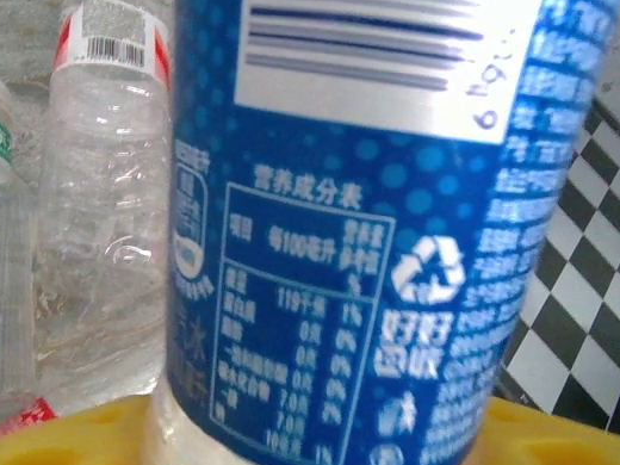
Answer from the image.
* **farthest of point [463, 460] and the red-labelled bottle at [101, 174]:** red-labelled bottle at [101, 174]
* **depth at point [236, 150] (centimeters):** 5.4
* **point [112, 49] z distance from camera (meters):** 0.239
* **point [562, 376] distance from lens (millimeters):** 310
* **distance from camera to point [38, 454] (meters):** 0.068
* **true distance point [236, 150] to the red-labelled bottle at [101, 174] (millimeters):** 196
